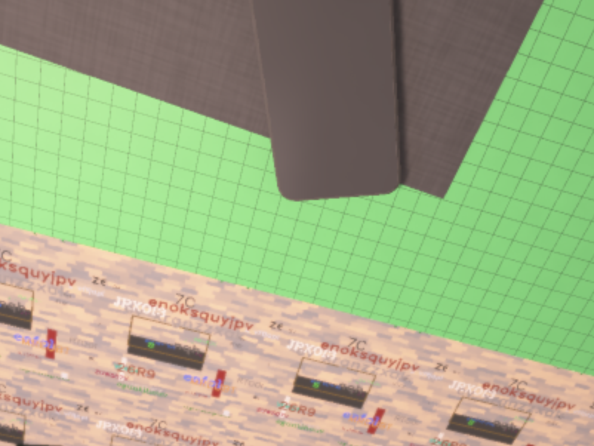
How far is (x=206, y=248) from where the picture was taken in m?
0.43

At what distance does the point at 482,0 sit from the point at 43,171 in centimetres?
26.4

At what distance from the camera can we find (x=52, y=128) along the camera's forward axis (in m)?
0.40

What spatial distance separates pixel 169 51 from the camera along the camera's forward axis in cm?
37.3

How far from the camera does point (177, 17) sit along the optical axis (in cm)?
36.4

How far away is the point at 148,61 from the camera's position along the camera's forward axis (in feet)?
1.24

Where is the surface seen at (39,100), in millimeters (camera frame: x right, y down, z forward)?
(-143, -67, 392)

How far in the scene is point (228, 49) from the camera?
1.214 ft

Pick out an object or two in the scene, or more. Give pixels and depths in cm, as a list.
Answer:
- phone (326, 54): 35.9 cm

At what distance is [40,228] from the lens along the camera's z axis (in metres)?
0.43

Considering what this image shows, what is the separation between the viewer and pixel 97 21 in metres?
0.37

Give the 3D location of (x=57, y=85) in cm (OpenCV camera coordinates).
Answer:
(-13.1, -7.5, 38.7)
